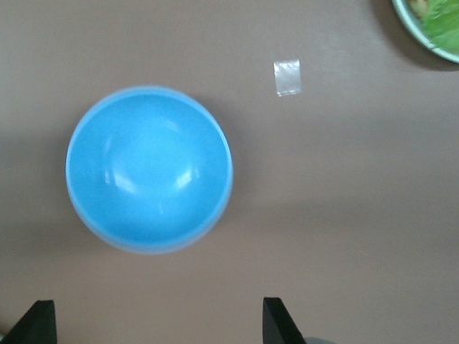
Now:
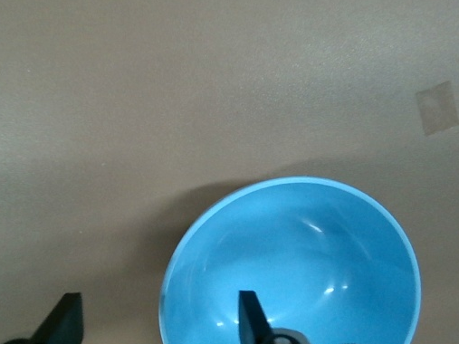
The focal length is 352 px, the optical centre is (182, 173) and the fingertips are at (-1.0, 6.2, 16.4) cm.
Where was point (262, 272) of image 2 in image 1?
[145, 159]
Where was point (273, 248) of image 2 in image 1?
[154, 143]
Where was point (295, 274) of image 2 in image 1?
[166, 164]
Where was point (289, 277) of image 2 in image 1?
[161, 165]
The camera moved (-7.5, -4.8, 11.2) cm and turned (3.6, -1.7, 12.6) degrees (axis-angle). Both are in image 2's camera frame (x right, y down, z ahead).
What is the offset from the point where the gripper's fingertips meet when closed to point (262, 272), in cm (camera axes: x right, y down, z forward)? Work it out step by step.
In image 1: (145, 159)
Lens distortion: small
Corrected for the turn = (145, 159) rotated by (-3.6, 1.7, -12.6) degrees = (156, 188)
Disparity in x = 156 - 262 = -106 px
Pixels from centre = 156 - 182 = -26 px
Depth = (focal length * move right - pixels from centre * move ahead) / disparity = (352 * (-7.5) - (-26) * 11.2) / (-106) = (-2640 - (-291.2)) / (-106) = -2348.8 / (-106) = 22.2 cm
Right of the camera = (x - centre x) * depth / focal length = (262 - 182) * 22.2 / 352 = 5.0 cm
Down from the camera = (y - centre y) * depth / focal length = (272 - 173) * 22.2 / 352 = 6.2 cm
From the fingertips = (right, down, depth) - fingertips = (5.0, 6.2, 22.2) - (-1.0, 6.2, 16.4) = (6.0, 0.0, 5.8) cm
Would closing now pinch that exact spot? no
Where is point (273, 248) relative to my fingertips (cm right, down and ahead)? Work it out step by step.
In image 1: (154, 143)
Lens distortion: small
Corrected for the turn = (154, 143) rotated by (-3.6, 1.7, -12.6) degrees = (161, 171)
Disparity in x = 161 - 273 = -112 px
Pixels from centre = 161 - 182 = -21 px
Depth = (focal length * move right - pixels from centre * move ahead) / disparity = (352 * (-7.5) - (-21) * 11.2) / (-112) = (-2640 - (-235.2)) / (-112) = -2404.8 / (-112) = 21.5 cm
Right of the camera = (x - centre x) * depth / focal length = (273 - 182) * 21.5 / 352 = 5.6 cm
Down from the camera = (y - centre y) * depth / focal length = (248 - 173) * 21.5 / 352 = 4.6 cm
From the fingertips = (right, down, depth) - fingertips = (5.6, 4.6, 21.5) - (-1.0, 6.2, 16.4) = (6.6, -1.6, 5.1) cm
Would closing now pinch that exact spot? no
